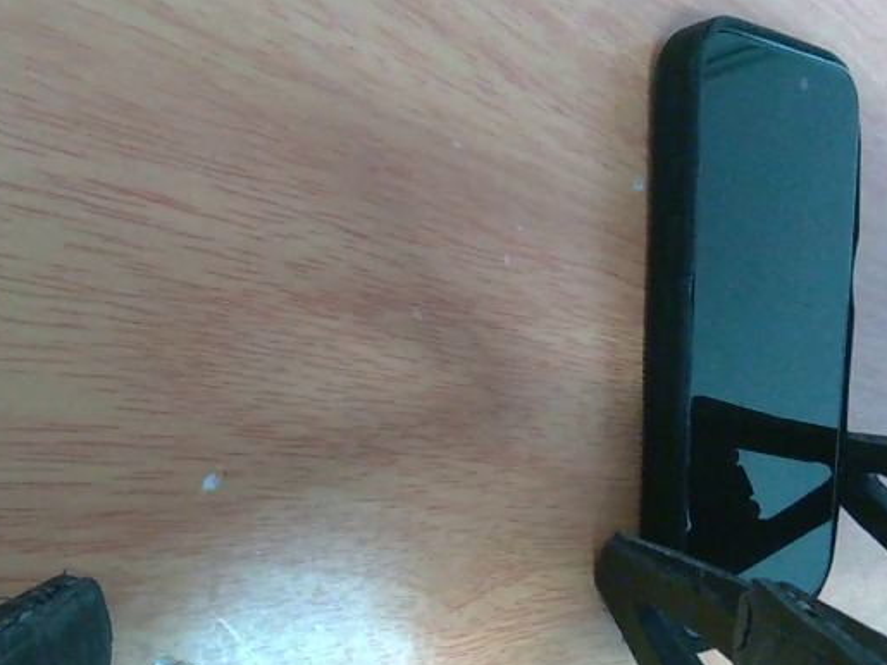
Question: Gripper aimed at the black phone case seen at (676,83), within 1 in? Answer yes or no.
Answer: no

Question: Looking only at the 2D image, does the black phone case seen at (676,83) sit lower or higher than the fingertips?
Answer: higher

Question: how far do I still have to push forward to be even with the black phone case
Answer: 3.8 in

